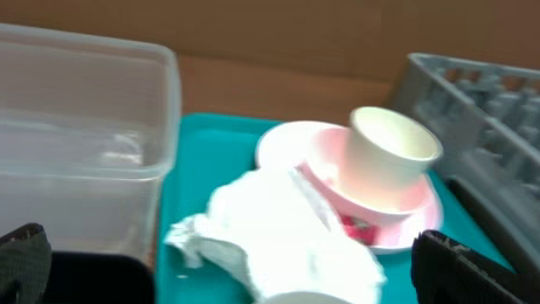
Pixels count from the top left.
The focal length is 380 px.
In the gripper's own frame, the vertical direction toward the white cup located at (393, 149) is down.
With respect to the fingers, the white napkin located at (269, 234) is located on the right.
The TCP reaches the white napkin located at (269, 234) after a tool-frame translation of 27 mm to the right, 130 mm down and 138 mm forward.
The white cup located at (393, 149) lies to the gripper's right.
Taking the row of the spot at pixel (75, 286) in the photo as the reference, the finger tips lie above it.
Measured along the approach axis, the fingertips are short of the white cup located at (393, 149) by 198 mm.
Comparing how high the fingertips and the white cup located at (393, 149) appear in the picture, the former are lower.
